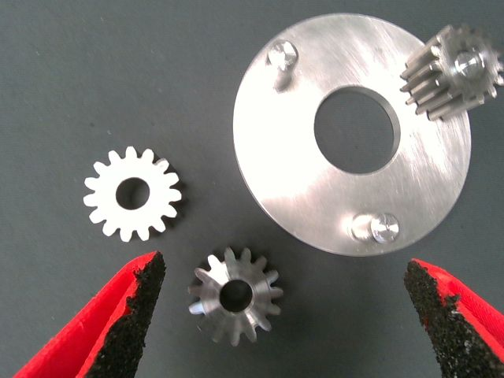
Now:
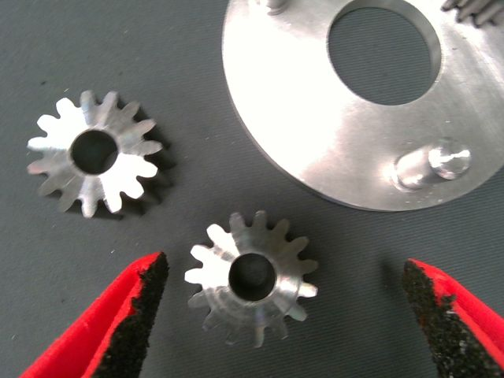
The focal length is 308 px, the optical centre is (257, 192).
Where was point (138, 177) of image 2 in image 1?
[163, 216]
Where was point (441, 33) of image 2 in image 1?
[402, 121]
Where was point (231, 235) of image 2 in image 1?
[224, 264]
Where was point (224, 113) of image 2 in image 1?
[228, 164]
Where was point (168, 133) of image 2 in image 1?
[184, 175]
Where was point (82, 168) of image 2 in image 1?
[122, 205]
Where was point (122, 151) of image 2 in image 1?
[153, 195]
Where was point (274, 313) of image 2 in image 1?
[248, 323]
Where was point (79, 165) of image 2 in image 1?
[120, 202]
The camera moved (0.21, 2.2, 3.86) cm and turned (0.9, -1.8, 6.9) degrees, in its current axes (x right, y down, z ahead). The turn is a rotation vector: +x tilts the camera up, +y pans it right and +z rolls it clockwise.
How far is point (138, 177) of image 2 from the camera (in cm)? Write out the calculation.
Same point in image 1: (163, 216)
Lens distortion: small
Without the rotation = (163, 216) rotated by (-0.9, 1.8, -6.9) degrees = (177, 231)
Shift in y = 231 - 177 = 54 px
Pixels from centre = 231 - 192 = 39 px
Depth = (focal length * move down - pixels from centre * move ahead) / shift = (308 * 2.2 - 39 * 3.86) / 54 = (677.6 - 150.54) / 54 = 527.06 / 54 = 9.8 cm
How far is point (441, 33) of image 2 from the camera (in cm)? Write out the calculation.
Same point in image 1: (402, 121)
Lens distortion: small
Without the rotation = (402, 121) rotated by (-0.9, 1.8, -6.9) degrees = (404, 107)
Shift in y = 107 - 33 = 74 px
Pixels from centre = 107 - 192 = -85 px
Depth = (focal length * move down - pixels from centre * move ahead) / shift = (308 * 2.2 - (-85) * 3.86) / 74 = (677.6 - (-328.1)) / 74 = 1005.7 / 74 = 13.6 cm
